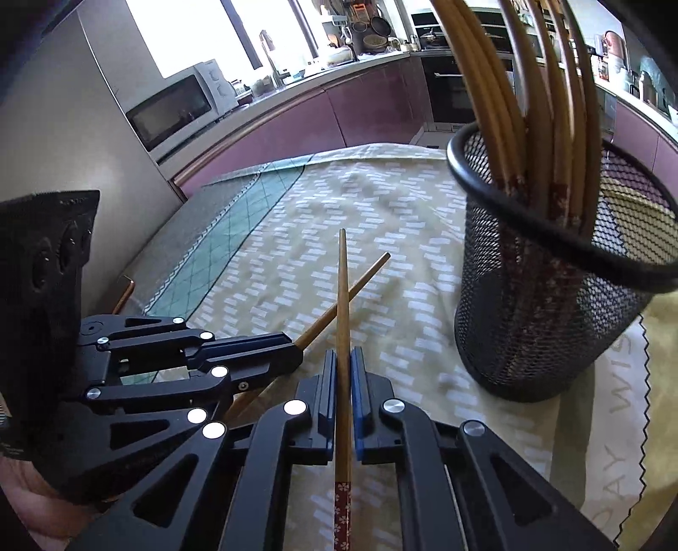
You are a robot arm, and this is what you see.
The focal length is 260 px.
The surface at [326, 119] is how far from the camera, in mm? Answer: 875 millimeters
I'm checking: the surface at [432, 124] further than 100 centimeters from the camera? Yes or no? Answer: Yes
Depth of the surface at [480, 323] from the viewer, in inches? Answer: 3.7 inches
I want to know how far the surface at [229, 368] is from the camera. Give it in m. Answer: 0.114 meters
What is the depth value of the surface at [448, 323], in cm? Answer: 13.3 centimeters
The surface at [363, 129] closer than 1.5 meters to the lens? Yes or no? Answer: Yes
